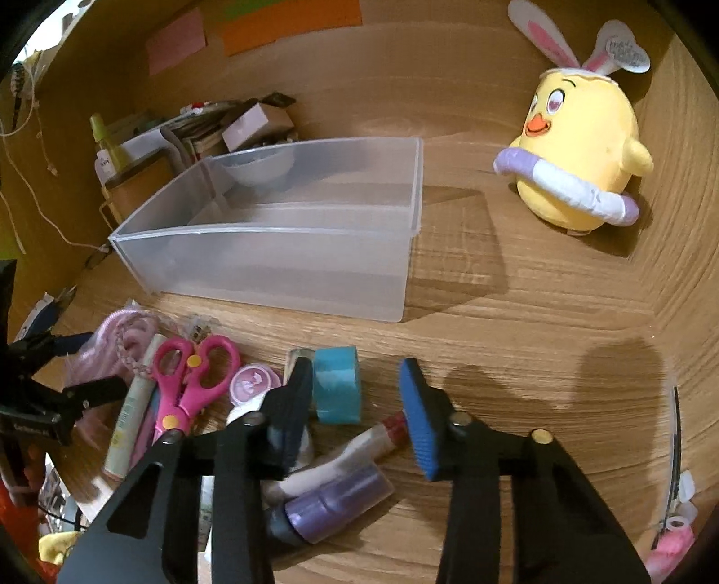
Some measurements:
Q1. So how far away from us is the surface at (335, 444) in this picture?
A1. 12.9cm.

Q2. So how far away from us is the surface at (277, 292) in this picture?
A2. 18.2cm.

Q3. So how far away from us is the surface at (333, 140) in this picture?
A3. 23.6cm.

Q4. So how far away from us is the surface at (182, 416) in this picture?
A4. 11.8cm.

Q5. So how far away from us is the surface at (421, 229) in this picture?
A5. 24.6cm.

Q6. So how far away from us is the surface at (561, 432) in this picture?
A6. 11.0cm.

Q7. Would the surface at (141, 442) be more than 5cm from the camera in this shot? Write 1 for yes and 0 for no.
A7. 1

